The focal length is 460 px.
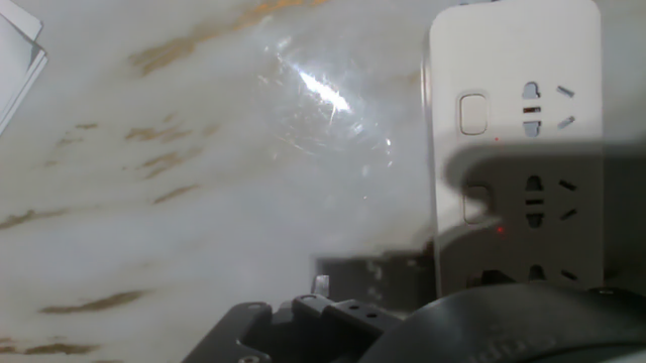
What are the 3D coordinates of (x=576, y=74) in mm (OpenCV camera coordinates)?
(111, -49, 207)

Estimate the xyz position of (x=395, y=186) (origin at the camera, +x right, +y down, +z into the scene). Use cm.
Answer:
(3.6, 0.1, 24.8)

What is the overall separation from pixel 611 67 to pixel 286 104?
0.167m

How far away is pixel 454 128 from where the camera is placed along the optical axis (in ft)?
0.707

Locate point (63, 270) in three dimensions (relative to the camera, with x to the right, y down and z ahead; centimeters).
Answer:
(-15.9, 5.2, 27.4)

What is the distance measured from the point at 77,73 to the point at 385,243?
0.198 m

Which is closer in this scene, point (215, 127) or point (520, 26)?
point (520, 26)

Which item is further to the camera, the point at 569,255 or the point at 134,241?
the point at 134,241

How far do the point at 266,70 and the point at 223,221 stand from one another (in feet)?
0.289

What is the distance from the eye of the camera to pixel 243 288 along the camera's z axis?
0.263 meters

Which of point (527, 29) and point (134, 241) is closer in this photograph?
point (527, 29)

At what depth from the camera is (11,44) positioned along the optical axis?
0.852 ft

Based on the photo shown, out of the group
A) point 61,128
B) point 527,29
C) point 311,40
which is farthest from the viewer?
point 61,128

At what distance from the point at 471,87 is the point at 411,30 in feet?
0.161

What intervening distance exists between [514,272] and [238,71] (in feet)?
0.577

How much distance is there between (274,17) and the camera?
0.802 feet

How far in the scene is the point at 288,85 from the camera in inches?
9.76

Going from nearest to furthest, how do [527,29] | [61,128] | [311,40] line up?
[527,29], [311,40], [61,128]

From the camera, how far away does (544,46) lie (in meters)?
0.207

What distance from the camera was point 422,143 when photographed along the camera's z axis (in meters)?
0.244

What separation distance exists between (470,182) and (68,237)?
230 millimetres

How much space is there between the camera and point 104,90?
25.9cm

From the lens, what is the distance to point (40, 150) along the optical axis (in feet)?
0.875
